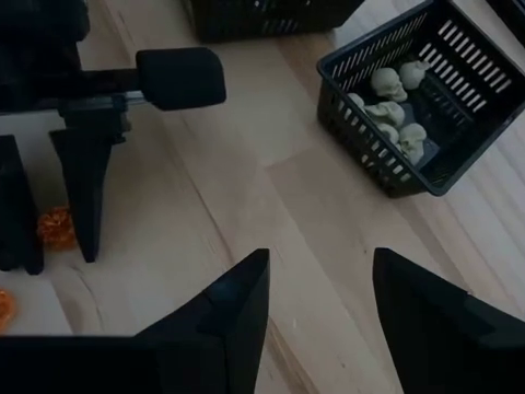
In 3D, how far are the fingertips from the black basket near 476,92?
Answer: 10.5 inches
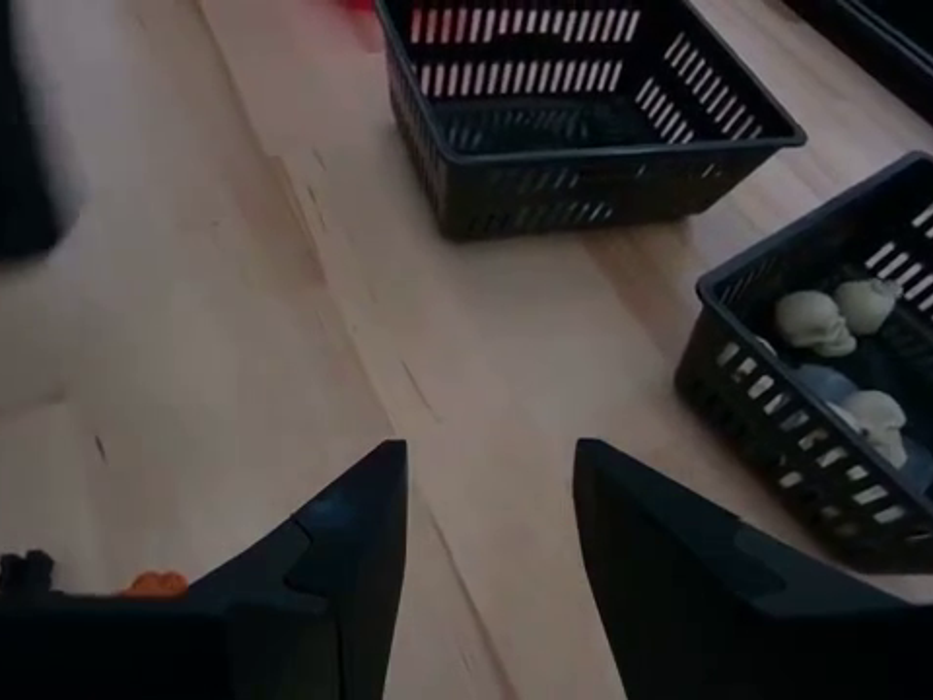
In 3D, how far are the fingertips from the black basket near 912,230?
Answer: 10.1 inches
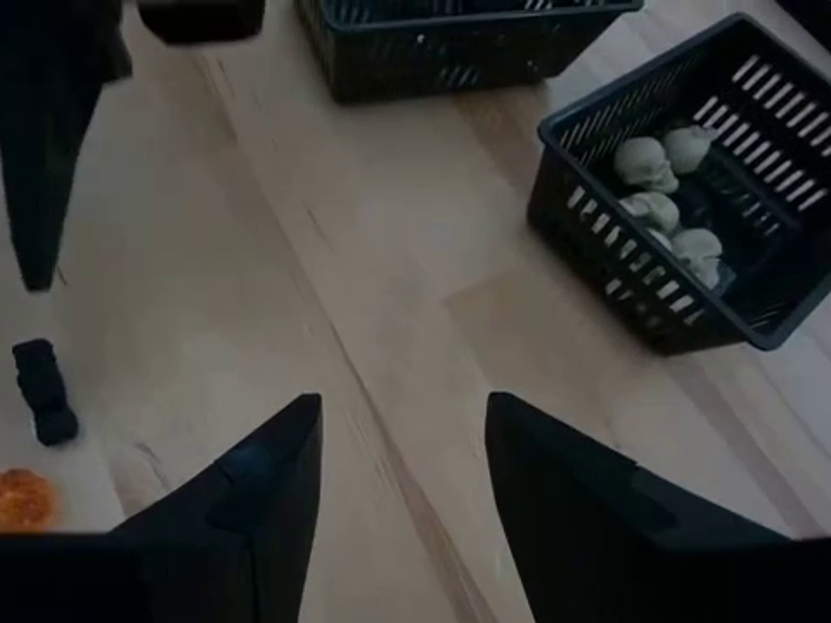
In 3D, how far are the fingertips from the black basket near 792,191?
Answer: 11.0 inches
